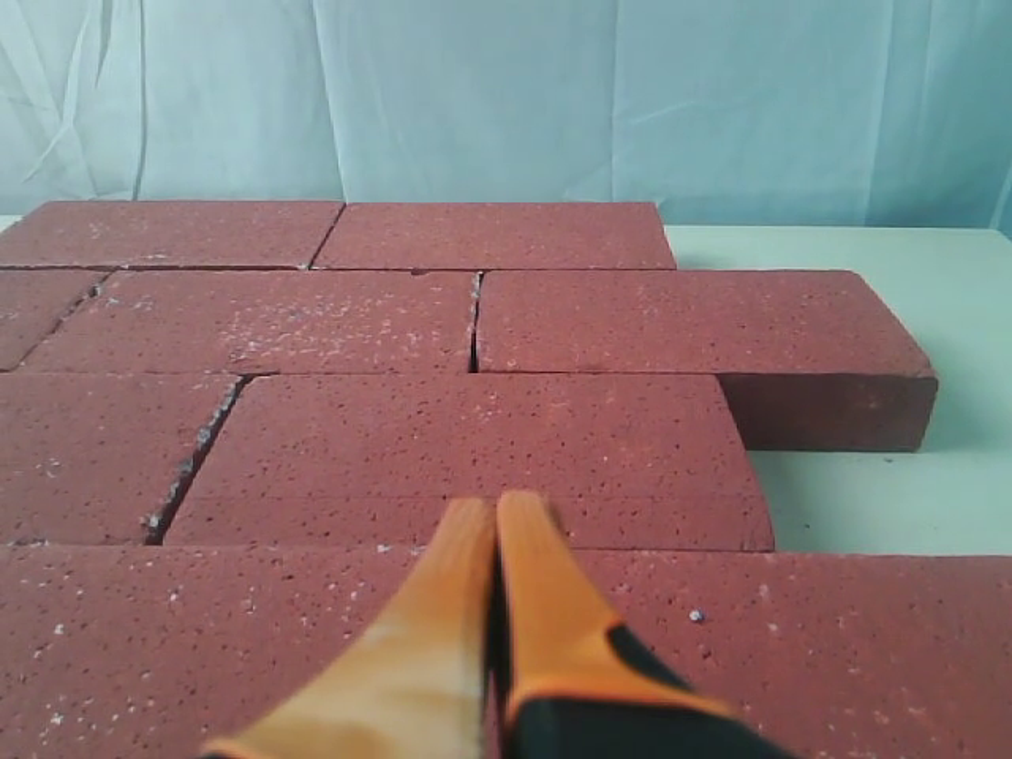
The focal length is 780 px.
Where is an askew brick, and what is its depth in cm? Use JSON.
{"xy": [321, 459], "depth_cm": 34.2}
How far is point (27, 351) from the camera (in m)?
0.42
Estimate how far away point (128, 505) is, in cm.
32.0
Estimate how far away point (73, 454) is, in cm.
34.8
